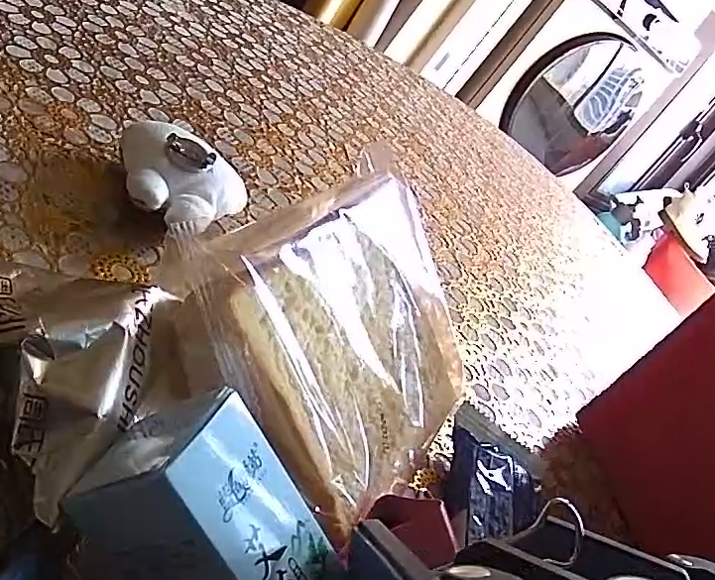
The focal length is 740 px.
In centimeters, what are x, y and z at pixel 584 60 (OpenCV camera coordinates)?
(57.9, -56.7, 173.5)

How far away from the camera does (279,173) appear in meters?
0.355

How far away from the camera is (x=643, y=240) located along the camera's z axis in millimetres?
2327

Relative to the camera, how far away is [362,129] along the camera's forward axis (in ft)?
1.533

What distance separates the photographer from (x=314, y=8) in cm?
136.9

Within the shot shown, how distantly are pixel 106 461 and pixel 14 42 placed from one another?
0.245 m

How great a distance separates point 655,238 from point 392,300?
229.2 centimetres

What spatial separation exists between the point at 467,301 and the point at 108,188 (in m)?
0.196

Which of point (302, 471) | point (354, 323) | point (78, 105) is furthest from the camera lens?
point (78, 105)

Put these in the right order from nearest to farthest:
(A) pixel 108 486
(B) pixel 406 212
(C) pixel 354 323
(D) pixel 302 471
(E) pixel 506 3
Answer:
(A) pixel 108 486 < (D) pixel 302 471 < (C) pixel 354 323 < (B) pixel 406 212 < (E) pixel 506 3

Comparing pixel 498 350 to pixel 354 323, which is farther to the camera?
pixel 498 350

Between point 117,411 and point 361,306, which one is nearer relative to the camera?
point 117,411

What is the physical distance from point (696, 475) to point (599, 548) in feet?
0.440

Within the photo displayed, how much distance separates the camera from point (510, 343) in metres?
0.382

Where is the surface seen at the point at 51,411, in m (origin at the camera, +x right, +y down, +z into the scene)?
(-0.064, 0.025, 0.145)

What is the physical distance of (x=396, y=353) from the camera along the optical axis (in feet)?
0.752

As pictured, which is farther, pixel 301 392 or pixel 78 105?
pixel 78 105

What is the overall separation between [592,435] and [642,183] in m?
2.418

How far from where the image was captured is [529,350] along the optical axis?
39.2cm

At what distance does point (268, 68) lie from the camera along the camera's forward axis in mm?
448

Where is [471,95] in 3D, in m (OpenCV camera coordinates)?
(0.278, -0.455, 1.704)

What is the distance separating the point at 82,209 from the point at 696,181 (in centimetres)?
277.5

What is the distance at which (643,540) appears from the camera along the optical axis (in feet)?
1.058
